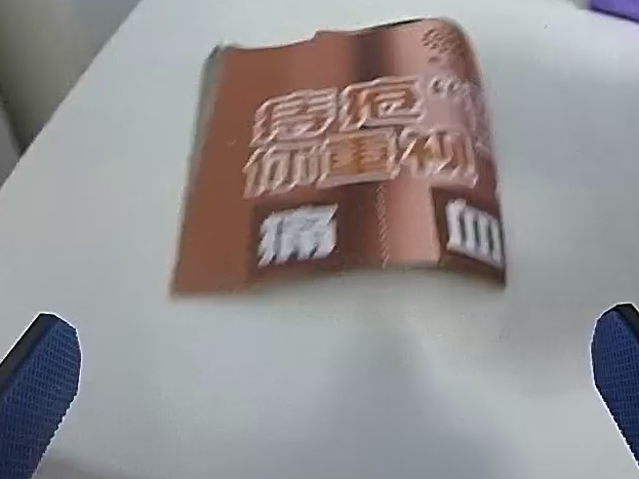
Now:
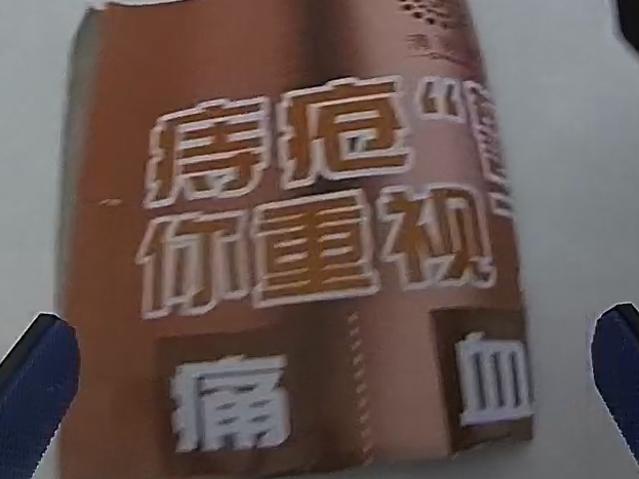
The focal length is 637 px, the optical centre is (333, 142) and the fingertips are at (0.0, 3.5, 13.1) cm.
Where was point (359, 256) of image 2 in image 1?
[386, 160]
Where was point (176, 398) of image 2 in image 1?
[263, 233]
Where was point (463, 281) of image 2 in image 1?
[453, 174]
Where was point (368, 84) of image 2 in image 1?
[399, 80]
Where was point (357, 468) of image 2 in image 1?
[377, 268]
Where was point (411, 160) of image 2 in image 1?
[423, 115]
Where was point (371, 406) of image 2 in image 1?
[389, 234]
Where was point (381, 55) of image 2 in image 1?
[409, 68]
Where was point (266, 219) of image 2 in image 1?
[330, 145]
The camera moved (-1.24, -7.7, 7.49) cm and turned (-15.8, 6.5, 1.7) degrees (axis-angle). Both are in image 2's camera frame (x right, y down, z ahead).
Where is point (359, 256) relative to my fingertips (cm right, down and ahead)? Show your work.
In image 1: (386, 160)
Lens distortion: small
Corrected for the turn = (386, 160) rotated by (15.8, -6.5, -1.7) degrees = (312, -19)
Disparity in y = -19 − 256 = -275 px
Pixels from centre = -19 − 142 = -161 px
Depth = (focal length × move down − pixels from centre × move ahead) / disparity = (637 × (-7.7) − (-161) × 7.49) / (-275) = (-4904.9 − (-1205.89)) / (-275) = -3699.01 / (-275) = 13.5 cm
Right of the camera = (x − centre x) × depth / focal length = (359 − 333) × 13.5 / 637 = 0.6 cm
Down from the camera = (y − centre y) × depth / focal length = (256 − 142) × 13.5 / 637 = 2.4 cm
From the fingertips = (right, down, depth) − fingertips = (0.6, 2.4, 13.5) − (0.0, 3.5, 13.1) = (0.6, -1.1, 0.4) cm
Between the fingers? maybe
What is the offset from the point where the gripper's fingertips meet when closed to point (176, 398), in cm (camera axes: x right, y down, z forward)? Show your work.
In image 1: (263, 233)
Lens distortion: noticeable, but triangulation still works here
Corrected for the turn = (263, 233) rotated by (15.8, -6.5, -1.7) degrees = (189, 59)
Disparity in y = 59 − 398 = -339 px
Pixels from centre = 59 − 142 = -83 px
Depth = (focal length × move down − pixels from centre × move ahead) / disparity = (637 × (-7.7) − (-83) × 7.49) / (-339) = (-4904.9 − (-621.67)) / (-339) = -4283.23 / (-339) = 12.6 cm
Right of the camera ≈ -3.4 cm
Down from the camera ≈ 5.5 cm
From the fingertips = (right, down, depth) − fingertips = (-3.4, 5.5, 12.6) − (0.0, 3.5, 13.1) = (-3.4, 2.0, -0.5) cm
Between the fingers? no
